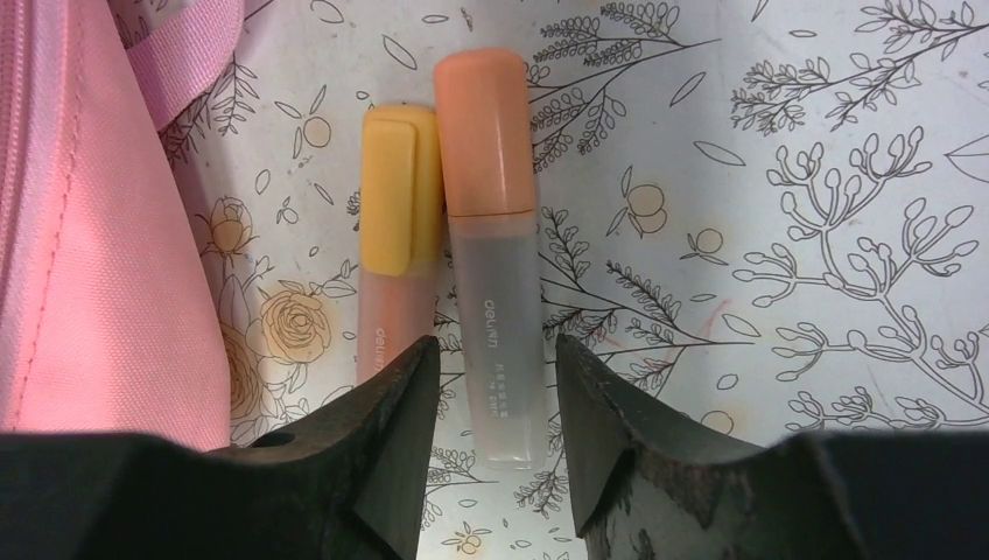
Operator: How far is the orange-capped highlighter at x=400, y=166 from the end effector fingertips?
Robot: about 58 mm
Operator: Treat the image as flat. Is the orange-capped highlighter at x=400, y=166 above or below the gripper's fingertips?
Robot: above
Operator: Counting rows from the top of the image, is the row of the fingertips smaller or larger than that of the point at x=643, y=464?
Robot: smaller
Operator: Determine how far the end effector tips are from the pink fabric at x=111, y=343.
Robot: about 101 mm
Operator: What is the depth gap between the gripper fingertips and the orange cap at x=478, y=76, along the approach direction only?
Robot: about 37 mm
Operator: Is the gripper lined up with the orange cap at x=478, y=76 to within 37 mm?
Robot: no
